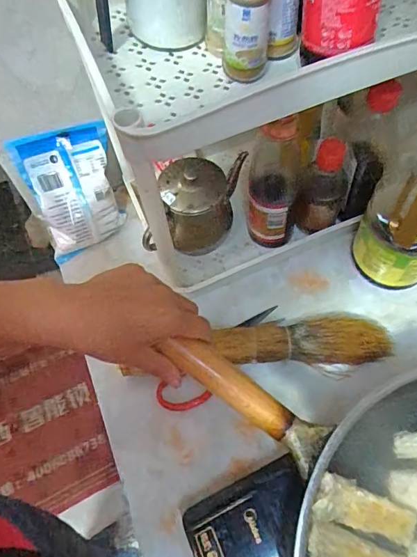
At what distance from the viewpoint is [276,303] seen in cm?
56.2

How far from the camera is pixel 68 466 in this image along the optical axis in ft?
3.91

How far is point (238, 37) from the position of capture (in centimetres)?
33.4

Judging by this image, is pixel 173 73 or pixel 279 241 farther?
pixel 279 241

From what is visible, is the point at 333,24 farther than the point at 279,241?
No

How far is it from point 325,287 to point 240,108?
0.32 meters

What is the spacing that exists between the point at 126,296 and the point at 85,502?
1.00m

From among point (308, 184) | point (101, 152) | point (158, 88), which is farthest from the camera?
point (101, 152)

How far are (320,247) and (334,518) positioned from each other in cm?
32.6

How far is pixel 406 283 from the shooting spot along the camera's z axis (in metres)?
0.52

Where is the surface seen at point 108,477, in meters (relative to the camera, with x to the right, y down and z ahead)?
(-0.248, 0.493, 1.169)

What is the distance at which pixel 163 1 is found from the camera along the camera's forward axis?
363mm

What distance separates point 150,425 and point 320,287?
0.27 meters

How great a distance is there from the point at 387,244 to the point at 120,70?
33.0 centimetres

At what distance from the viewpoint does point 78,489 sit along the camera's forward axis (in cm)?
116.4

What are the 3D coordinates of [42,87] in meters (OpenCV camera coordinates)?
(-0.188, -0.217, 0.494)

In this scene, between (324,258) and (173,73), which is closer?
(173,73)

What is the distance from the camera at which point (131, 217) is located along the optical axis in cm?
63.4

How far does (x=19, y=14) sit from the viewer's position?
1.423 ft

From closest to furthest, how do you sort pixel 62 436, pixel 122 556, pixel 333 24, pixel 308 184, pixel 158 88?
pixel 333 24
pixel 158 88
pixel 308 184
pixel 122 556
pixel 62 436

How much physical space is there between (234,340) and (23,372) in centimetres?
99.0

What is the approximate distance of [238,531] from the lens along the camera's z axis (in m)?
0.41

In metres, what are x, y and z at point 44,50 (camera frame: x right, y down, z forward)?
(-0.175, -0.244, 0.462)
